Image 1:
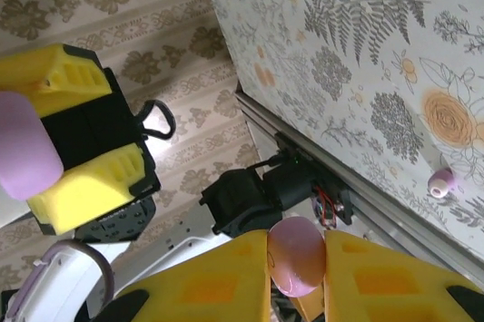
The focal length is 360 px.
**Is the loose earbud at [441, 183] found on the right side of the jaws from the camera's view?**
yes

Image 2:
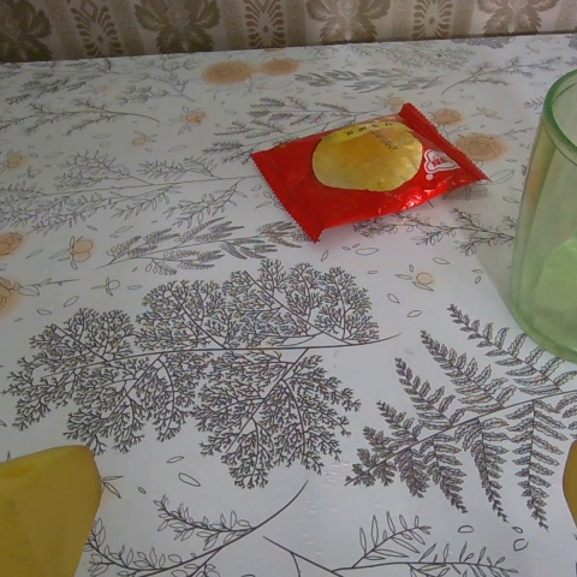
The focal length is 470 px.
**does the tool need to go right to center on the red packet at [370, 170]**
yes

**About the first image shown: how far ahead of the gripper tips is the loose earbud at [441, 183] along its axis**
4.9 in

